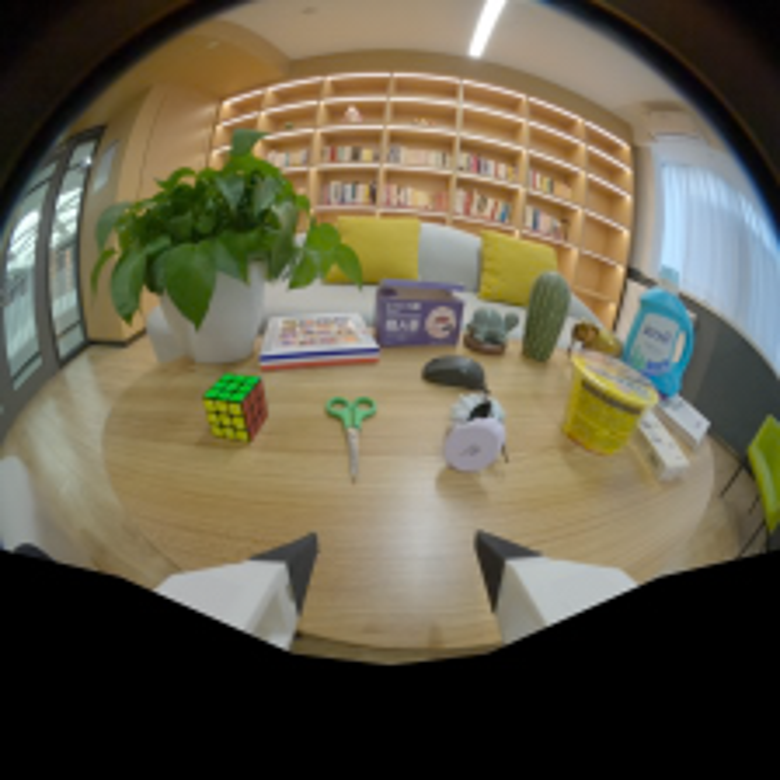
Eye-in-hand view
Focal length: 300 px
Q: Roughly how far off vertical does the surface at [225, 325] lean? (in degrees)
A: 20 degrees
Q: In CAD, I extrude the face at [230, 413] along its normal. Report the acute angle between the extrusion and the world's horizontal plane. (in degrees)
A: 3 degrees
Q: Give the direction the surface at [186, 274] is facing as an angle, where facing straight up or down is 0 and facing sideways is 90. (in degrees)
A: 85 degrees
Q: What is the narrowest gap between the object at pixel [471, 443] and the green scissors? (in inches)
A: 3 inches
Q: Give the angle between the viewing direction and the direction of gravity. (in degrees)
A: 59 degrees
